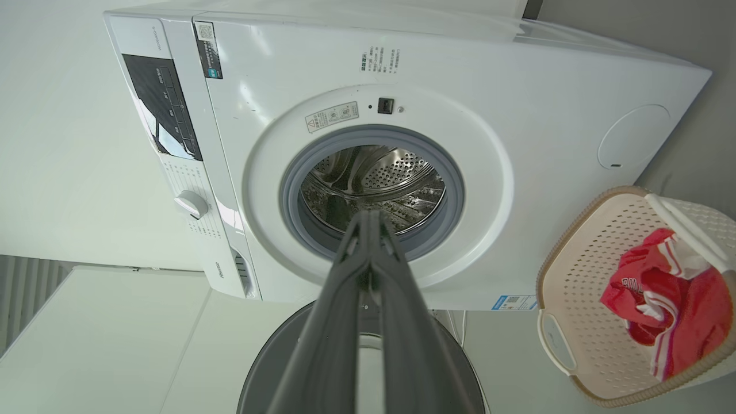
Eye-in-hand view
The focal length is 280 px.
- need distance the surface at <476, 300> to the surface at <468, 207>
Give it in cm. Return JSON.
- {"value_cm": 29.9}
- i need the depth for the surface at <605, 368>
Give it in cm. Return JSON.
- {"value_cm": 44.2}
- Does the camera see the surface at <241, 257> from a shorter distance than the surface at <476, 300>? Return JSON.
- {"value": true}
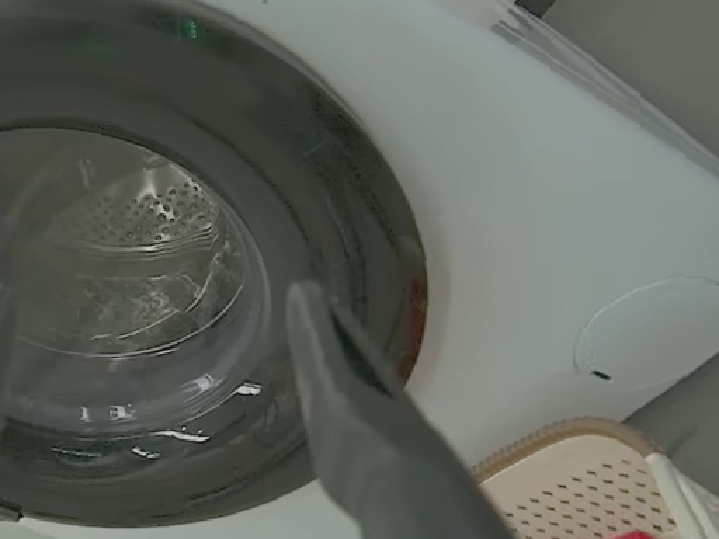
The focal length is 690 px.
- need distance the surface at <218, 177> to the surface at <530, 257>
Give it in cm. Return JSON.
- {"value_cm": 22.6}
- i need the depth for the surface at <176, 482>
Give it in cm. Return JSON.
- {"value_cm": 59.2}
